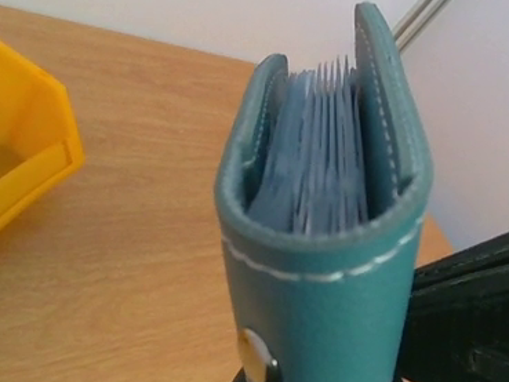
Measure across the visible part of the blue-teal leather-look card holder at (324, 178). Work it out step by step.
Real span: about 1.8 cm
Opposite edges: (221, 226), (413, 264)
Span in the image = sqrt((413 - 221)^2 + (264 - 226)^2) = 196 px
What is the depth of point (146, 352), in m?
0.398
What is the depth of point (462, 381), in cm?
9.1
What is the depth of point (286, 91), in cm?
7.6
